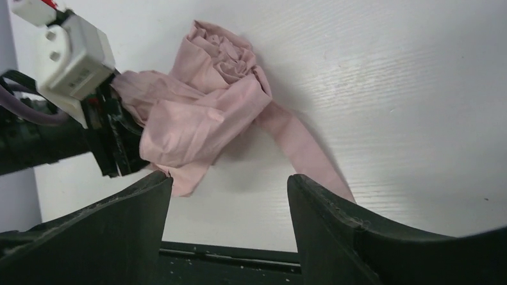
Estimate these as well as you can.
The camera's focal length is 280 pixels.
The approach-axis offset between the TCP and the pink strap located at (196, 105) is 8 centimetres.
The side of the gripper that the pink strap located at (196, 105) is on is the left.
